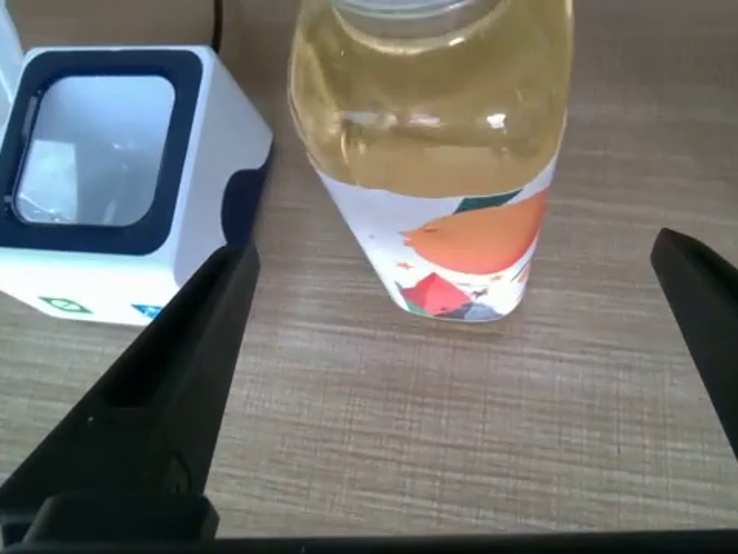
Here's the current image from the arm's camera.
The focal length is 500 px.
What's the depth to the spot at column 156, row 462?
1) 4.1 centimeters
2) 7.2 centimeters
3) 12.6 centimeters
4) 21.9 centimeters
2
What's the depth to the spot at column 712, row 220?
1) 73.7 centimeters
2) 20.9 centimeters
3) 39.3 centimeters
2
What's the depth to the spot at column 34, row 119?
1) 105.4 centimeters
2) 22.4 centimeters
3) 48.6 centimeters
2
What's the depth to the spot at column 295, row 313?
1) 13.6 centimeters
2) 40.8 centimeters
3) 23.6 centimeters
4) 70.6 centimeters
3
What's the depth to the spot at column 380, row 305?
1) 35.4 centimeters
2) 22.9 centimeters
2
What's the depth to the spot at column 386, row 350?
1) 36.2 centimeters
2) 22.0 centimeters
2
